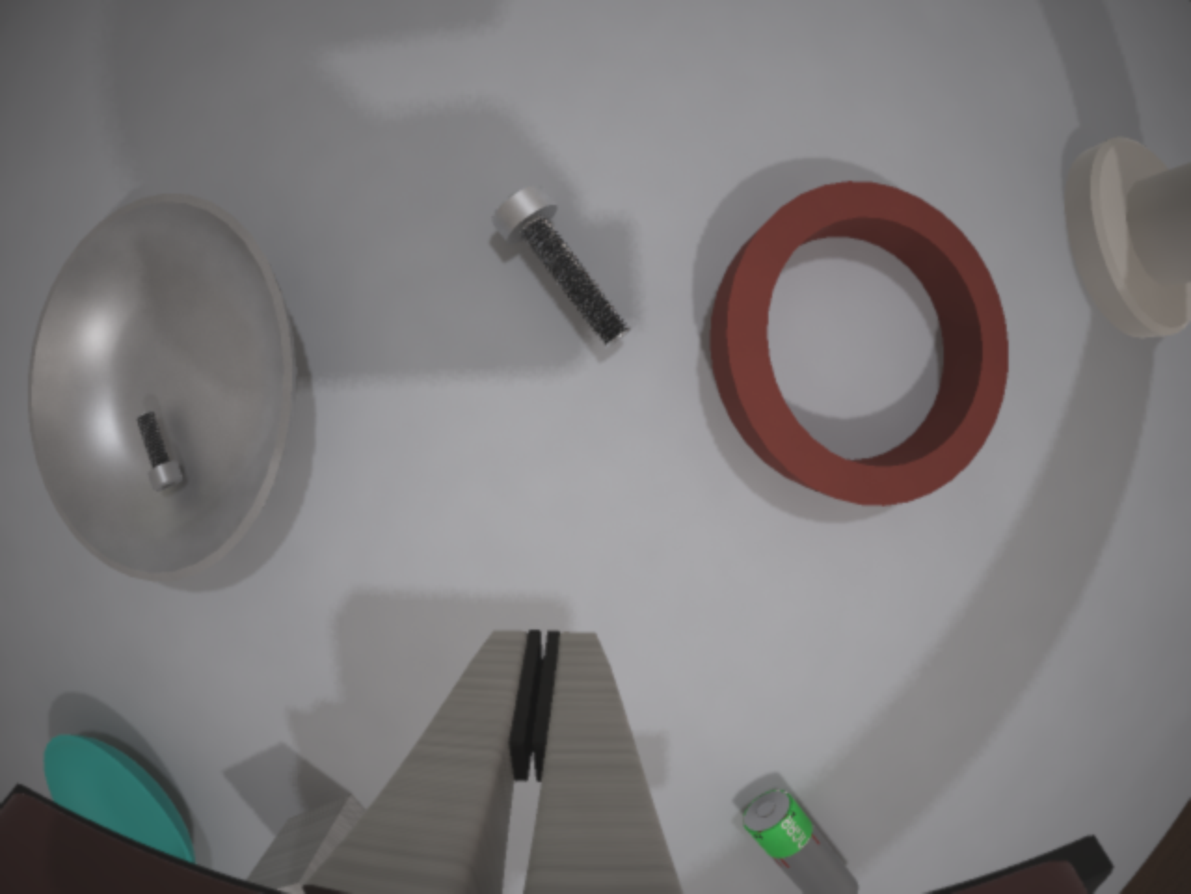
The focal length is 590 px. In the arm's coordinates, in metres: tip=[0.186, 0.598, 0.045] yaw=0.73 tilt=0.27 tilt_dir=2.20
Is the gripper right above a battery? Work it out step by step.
Battery: at (797, 844)
Spot straight below the gripper: (565, 533)
Offset right in the image: about 0.084 m
Offset up in the image: about -0.118 m
Image right, in the arm's axes = (cos(yaw), sin(yaw)) = (cos(0.73), sin(0.73)) = (0.745, 0.667)
Image up, in the arm's axes = (-sin(yaw), cos(yaw)) = (-0.667, 0.745)
Move = offset right * image right + offset up * image up = 0.084 * (0.745, 0.667) + (-0.118) * (-0.667, 0.745) = (0.141, -0.032) m
New position = tip + move = (0.186, 0.598) + (0.141, -0.032) = (0.327, 0.566) m
Distance to move = sqrt(0.141^2 + (-0.032)^2) = 0.145 m
Lined up (within 0.02 m)? 0.145 >= 0.02, so no
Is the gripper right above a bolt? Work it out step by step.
Bolt: at (535, 228)
Spot straight below the gripper: (565, 533)
Offset right in the image: about -0.007 m
Offset up in the image: about 0.094 m
Image right, in the arm's axes = (cos(yaw), sin(yaw)) = (cos(0.73), sin(0.73)) = (0.745, 0.667)
Image up, in the arm's axes = (-sin(yaw), cos(yaw)) = (-0.667, 0.745)
Move = offset right * image right + offset up * image up = -0.007 * (0.745, 0.667) + 0.094 * (-0.667, 0.745) = (-0.068, 0.065) m
New position = tip + move = (0.186, 0.598) + (-0.068, 0.065) = (0.118, 0.663) m
Distance to move = sqrt((-0.068)^2 + 0.065^2) = 0.094 m
Lined up (within 0.02 m)? 0.094 >= 0.02, so no
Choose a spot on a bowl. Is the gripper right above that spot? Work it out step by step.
Bowl: at (177, 358)
Spot straight below the gripper: (565, 533)
Offset right in the image: about -0.143 m
Offset up in the image: about 0.061 m
Image right, in the arm's axes = (cos(yaw), sin(yaw)) = (cos(0.73), sin(0.73)) = (0.745, 0.667)
Image up, in the arm's axes = (-sin(yaw), cos(yaw)) = (-0.667, 0.745)
Move = offset right * image right + offset up * image up = -0.143 * (0.745, 0.667) + 0.061 * (-0.667, 0.745) = (-0.147, -0.050) m
New position = tip + move = (0.186, 0.598) + (-0.147, -0.050) = (0.039, 0.548) m
Distance to move = sqrt((-0.147)^2 + (-0.050)^2) = 0.155 m
Lined up (within 0.02 m)? 0.155 >= 0.02, so no
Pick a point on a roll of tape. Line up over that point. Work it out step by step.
Roll of tape: at (957, 317)
Spot straight below the gripper: (565, 533)
Offset right in the image: about 0.133 m
Offset up in the image: about 0.072 m
Image right, in the arm's axes = (cos(yaw), sin(yaw)) = (cos(0.73), sin(0.73)) = (0.745, 0.667)
Image up, in the arm's axes = (-sin(yaw), cos(yaw)) = (-0.667, 0.745)
Move = offset right * image right + offset up * image up = 0.133 * (0.745, 0.667) + 0.072 * (-0.667, 0.745) = (0.051, 0.142) m
New position = tip + move = (0.186, 0.598) + (0.051, 0.142) = (0.237, 0.740) m
Distance to move = sqrt(0.051^2 + 0.142^2) = 0.151 m
Lined up already (within 0.02 m)? 0.151 >= 0.02, so no
